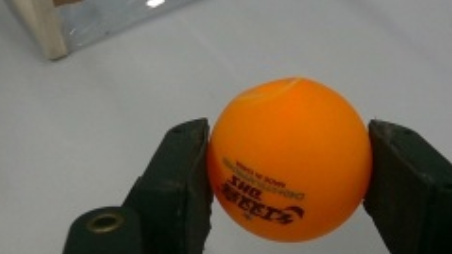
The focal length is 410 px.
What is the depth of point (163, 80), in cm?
22.2
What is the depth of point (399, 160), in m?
0.08
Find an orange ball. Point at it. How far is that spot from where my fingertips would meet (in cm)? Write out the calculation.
Where the fingertips would meet: pixel (287, 152), depth ≈ 11.2 cm
Orange ball: pixel (290, 152), depth ≈ 7.2 cm
Forward = object depth − fingertip depth = 7.2 − 11.2 = -4.0 cm
Right of the fingertips ≈ -0.3 cm
Down from the fingertips ≈ -0.2 cm
Straight-line distance = √(forward² + right² + down²) = √((-4.0)² + (-0.3)² + (-0.2)²) = 4.0 cm
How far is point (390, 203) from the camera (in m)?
0.08
